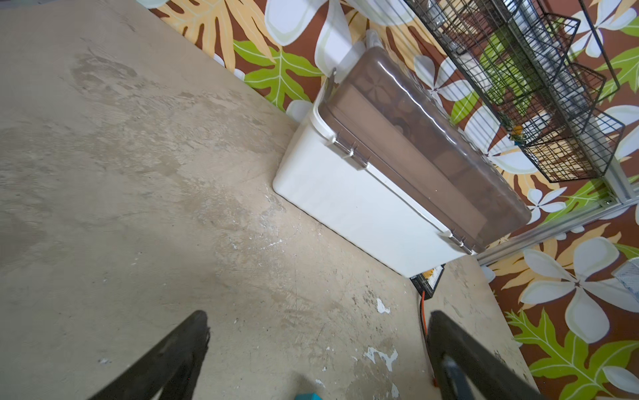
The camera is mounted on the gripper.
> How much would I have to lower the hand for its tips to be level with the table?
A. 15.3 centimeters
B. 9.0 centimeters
A. 15.3 centimeters
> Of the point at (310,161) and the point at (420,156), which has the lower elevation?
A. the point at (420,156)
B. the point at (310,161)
B. the point at (310,161)
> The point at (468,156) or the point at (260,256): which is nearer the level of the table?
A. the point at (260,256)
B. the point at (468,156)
A. the point at (260,256)
